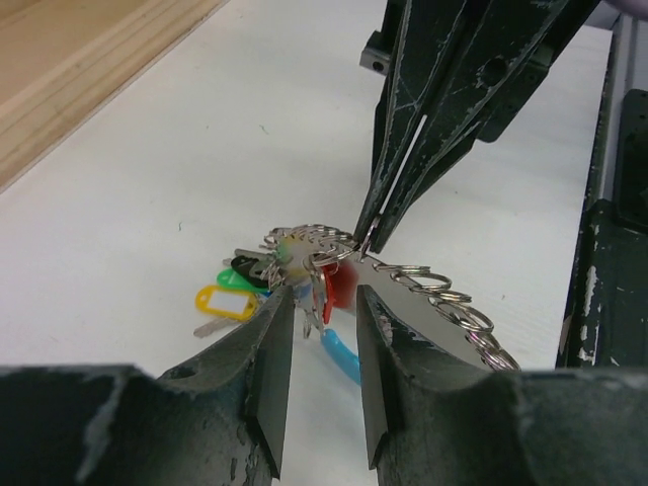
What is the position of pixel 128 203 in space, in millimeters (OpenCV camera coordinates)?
(-180, -35, 349)

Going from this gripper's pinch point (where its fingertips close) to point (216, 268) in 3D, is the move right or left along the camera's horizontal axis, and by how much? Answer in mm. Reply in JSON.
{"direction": "left", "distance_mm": 88}

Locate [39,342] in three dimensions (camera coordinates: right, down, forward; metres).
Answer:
(-0.206, 0.071, 0.277)

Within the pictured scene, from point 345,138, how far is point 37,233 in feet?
0.94

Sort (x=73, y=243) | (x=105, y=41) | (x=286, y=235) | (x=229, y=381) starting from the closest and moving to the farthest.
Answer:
(x=229, y=381) → (x=286, y=235) → (x=73, y=243) → (x=105, y=41)

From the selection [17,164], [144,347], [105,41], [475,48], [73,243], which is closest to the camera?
[475,48]

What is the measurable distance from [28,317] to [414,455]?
32.8cm

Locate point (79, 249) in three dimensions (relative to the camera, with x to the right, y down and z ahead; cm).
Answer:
(-20.6, 0.6, 32.1)

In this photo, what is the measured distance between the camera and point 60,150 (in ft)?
1.26

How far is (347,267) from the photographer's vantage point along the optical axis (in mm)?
180

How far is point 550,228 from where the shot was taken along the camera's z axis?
1.096 feet

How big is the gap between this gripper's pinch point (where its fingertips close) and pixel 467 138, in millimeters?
102

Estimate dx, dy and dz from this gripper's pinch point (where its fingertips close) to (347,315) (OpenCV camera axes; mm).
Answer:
(15, 34, 140)

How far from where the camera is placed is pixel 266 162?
37.6cm

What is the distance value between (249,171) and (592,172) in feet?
1.07

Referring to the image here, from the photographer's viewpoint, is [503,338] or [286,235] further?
[503,338]

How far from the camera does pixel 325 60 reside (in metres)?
0.47

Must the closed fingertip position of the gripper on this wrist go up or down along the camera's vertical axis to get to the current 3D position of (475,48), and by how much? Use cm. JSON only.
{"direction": "up", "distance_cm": 8.2}

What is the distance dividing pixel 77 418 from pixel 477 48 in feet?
0.46

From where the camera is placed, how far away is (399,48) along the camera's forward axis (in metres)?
0.14

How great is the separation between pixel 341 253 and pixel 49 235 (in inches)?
11.20

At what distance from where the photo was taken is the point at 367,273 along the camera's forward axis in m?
0.17

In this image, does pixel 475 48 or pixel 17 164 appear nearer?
pixel 475 48

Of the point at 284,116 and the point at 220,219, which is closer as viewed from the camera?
the point at 220,219

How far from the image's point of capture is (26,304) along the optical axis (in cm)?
29.4

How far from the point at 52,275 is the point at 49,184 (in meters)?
0.10

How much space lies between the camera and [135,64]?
1.450ft
